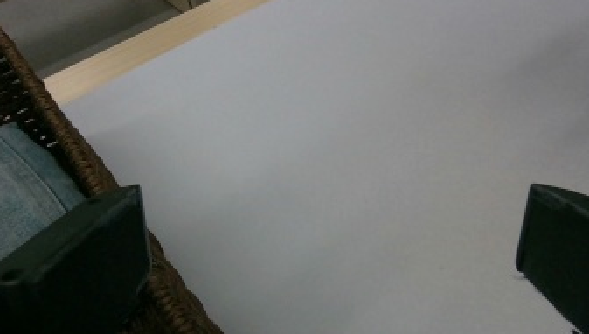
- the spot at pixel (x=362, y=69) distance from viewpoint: 39.7 cm
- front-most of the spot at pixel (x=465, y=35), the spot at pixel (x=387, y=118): The spot at pixel (x=387, y=118)
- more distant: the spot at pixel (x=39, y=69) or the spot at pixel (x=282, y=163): The spot at pixel (x=39, y=69)
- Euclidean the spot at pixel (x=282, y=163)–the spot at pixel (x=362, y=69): 14.6 cm
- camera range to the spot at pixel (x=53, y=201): 22.9 cm
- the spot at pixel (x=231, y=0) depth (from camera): 54.1 cm
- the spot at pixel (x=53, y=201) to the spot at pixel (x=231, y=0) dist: 40.8 cm
